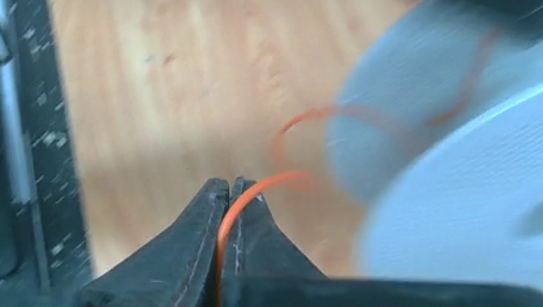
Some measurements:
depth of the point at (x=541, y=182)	22.0 cm.
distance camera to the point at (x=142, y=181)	42.0 cm.
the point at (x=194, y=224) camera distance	10.7 cm.
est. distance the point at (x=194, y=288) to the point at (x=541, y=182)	18.2 cm.
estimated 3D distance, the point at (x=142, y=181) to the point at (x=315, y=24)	19.9 cm.
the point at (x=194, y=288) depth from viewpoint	7.8 cm.
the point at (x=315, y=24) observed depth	48.0 cm.
